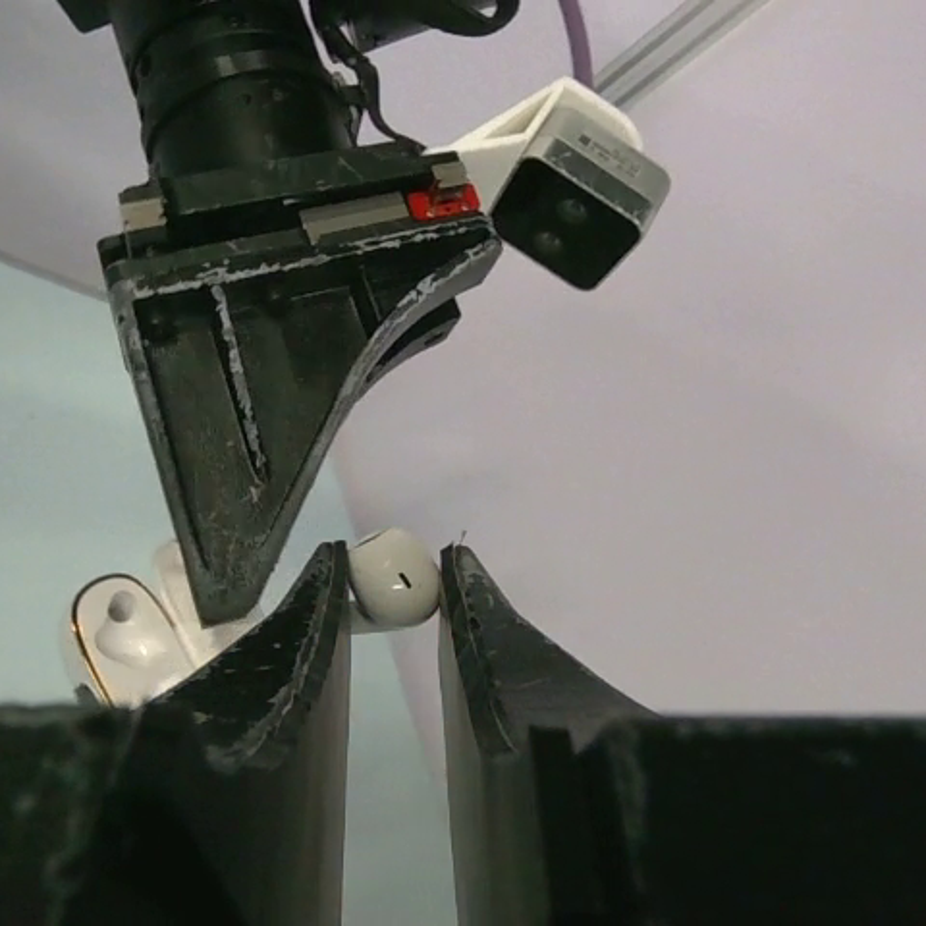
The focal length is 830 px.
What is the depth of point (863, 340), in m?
0.589
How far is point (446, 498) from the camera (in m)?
0.782
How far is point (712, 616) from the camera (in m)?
0.617
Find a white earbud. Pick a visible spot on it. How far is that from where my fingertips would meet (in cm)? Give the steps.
Where the fingertips would meet: pixel (397, 562), depth ≈ 14.9 cm
White earbud: pixel (390, 560), depth ≈ 14.1 cm
Forward = object depth - fingertip depth = 14.1 - 14.9 = -0.8 cm
Right of the fingertips ≈ -0.1 cm
Down from the fingertips ≈ -0.1 cm
Straight-line distance = sqrt(forward^2 + right^2 + down^2) = sqrt((-0.8)^2 + (-0.1)^2 + (-0.1)^2) = 0.8 cm
